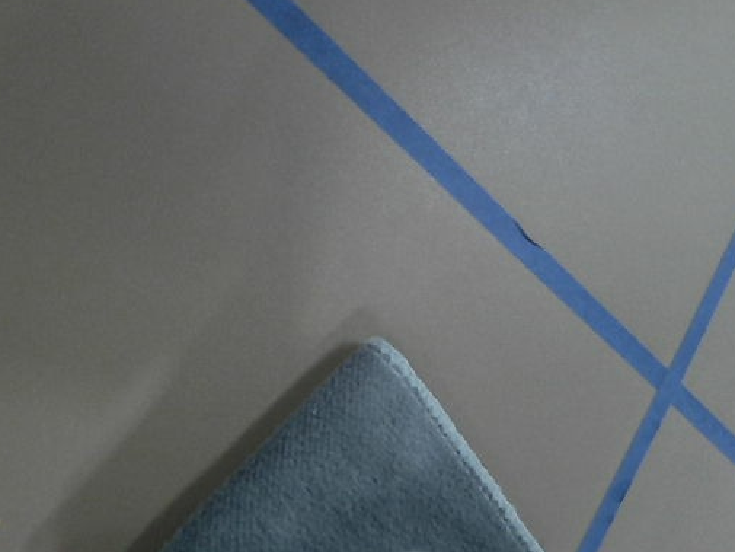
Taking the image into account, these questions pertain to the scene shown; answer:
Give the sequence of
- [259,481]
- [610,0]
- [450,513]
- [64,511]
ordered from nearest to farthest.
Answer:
[64,511] < [259,481] < [450,513] < [610,0]

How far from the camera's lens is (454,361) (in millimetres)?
232

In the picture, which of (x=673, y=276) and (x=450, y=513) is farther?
(x=673, y=276)

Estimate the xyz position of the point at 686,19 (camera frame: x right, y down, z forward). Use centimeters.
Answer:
(13.4, -10.8, 28.0)

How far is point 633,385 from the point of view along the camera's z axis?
0.885 feet

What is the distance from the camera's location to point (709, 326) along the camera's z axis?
0.950 ft

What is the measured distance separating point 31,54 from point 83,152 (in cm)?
2.7

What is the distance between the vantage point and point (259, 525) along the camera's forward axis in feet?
0.67

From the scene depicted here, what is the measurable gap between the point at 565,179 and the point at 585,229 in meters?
0.02

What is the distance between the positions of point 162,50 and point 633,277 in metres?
0.19

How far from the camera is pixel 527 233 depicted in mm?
244

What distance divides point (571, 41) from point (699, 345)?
0.457 ft

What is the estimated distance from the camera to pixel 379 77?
21.8 centimetres

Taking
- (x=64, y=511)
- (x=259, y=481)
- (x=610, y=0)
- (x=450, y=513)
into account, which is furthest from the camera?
(x=610, y=0)

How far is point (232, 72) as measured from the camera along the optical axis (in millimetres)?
197

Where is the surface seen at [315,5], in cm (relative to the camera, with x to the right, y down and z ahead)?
(-1.6, -8.4, 20.8)

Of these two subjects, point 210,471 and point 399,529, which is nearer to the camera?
point 210,471

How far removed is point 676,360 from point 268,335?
0.18m

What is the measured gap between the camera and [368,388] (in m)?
0.22

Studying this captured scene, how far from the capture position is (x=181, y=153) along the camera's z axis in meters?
0.19

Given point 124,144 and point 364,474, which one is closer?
point 124,144

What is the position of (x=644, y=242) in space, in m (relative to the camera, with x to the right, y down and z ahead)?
(0.112, -0.014, 0.271)

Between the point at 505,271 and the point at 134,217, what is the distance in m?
0.13
